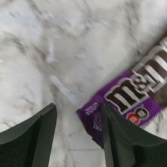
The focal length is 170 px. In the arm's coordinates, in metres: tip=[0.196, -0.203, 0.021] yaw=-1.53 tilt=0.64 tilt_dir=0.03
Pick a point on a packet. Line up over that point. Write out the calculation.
Packet: pixel (150, 83)
Going straight down, the gripper lands at: (78, 102)
Error right in the image ≈ 0.056 m
Error up in the image ≈ 0.023 m
Image right, in the arm's axes = (cos(yaw), sin(yaw)) = (cos(-1.53), sin(-1.53)) = (0.041, -0.999)
Image up, in the arm's axes = (-sin(yaw), cos(yaw)) = (0.999, 0.041)
Move = error right × image right + error up × image up = 0.056 × (0.041, -0.999) + 0.023 × (0.999, 0.041) = (0.025, -0.055) m
Target = tip + move = (0.196, -0.203) + (0.025, -0.055) = (0.221, -0.258) m
Distance to move = √(0.025² + (-0.055)²) = 0.060 m
Lined up already (within 0.02 m)? 0.060 ≥ 0.02, so no
